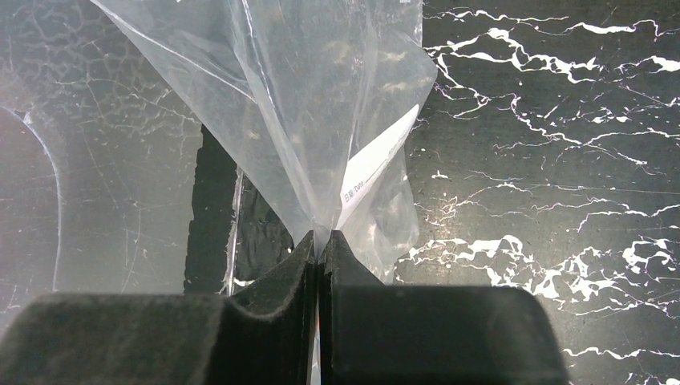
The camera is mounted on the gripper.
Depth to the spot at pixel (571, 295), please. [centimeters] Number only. 33
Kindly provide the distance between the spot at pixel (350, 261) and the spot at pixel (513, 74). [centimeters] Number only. 33
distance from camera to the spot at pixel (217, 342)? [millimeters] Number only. 36
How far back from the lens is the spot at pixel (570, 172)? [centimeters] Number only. 34
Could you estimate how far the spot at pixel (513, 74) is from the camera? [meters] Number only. 0.35
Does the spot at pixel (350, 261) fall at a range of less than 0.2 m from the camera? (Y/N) Y.
